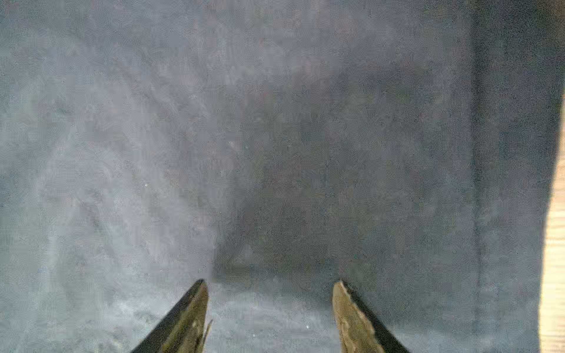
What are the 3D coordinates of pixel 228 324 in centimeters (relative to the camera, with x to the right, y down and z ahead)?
(-2.6, 7.7, 11.1)

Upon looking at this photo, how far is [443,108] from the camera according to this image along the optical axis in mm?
73

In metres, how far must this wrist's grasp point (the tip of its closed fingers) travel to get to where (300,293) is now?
0.016

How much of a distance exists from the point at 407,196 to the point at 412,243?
0.065 feet

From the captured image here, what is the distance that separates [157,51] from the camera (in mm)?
87

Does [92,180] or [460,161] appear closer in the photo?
[460,161]

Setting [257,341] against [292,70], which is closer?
[292,70]

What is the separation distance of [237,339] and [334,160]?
0.107 m

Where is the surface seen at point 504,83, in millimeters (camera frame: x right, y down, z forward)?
(80, -31, 69)

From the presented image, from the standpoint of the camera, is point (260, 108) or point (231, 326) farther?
point (231, 326)

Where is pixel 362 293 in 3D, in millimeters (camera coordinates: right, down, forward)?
(41, 51, 93)

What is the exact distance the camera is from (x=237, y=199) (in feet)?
0.311

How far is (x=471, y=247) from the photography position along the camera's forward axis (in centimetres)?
8.1

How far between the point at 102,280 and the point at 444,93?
0.193 metres

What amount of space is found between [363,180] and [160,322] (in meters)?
0.090

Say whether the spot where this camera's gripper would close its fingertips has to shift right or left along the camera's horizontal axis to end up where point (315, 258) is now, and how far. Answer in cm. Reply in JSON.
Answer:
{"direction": "right", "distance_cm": 2.0}

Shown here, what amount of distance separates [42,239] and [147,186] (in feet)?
0.284

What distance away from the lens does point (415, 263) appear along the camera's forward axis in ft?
0.283

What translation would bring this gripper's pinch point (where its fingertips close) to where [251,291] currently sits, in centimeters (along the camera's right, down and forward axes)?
(-1.1, 0.6, 0.9)

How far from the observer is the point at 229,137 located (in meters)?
0.089

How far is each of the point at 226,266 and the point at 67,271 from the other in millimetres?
107

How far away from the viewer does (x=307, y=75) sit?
0.259ft

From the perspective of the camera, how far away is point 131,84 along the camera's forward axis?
0.092 m

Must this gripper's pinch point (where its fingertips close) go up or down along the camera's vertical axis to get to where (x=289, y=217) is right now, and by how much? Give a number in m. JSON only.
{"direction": "up", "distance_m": 0.033}

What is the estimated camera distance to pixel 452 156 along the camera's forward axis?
0.076m
